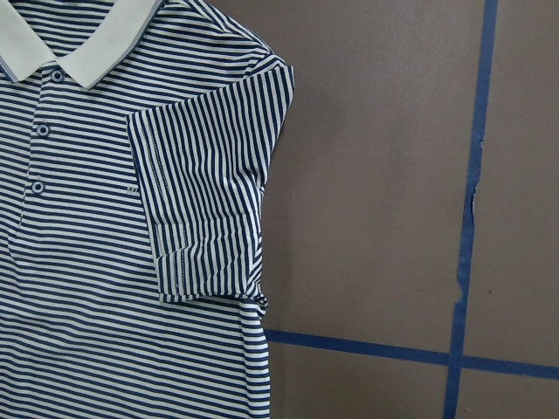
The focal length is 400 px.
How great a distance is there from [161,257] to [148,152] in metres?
0.090

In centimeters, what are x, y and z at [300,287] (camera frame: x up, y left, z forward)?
(-6.6, -1.7, 33.5)

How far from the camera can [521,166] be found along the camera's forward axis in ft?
1.059

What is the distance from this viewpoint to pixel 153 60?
355 millimetres

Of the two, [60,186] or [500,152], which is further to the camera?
[60,186]

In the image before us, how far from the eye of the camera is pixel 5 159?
14.15 inches

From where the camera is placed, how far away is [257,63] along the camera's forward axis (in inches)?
12.89

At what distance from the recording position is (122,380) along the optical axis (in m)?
0.335

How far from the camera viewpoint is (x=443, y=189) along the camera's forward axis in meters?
0.327

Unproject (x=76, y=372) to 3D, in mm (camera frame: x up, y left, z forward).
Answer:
(-138, 172, 339)

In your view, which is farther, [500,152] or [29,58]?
[29,58]

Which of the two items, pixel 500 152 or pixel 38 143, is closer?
pixel 500 152

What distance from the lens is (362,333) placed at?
0.327 m

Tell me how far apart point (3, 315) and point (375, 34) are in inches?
15.64

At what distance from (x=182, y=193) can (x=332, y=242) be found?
13.3cm

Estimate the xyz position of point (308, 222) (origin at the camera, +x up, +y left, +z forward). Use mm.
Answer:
(-12, -23, 337)

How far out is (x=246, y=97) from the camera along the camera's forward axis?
325 mm

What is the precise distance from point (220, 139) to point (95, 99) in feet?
0.393

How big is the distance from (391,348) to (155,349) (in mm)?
193

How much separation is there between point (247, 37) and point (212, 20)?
0.036 metres

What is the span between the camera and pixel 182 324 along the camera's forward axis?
33.5cm
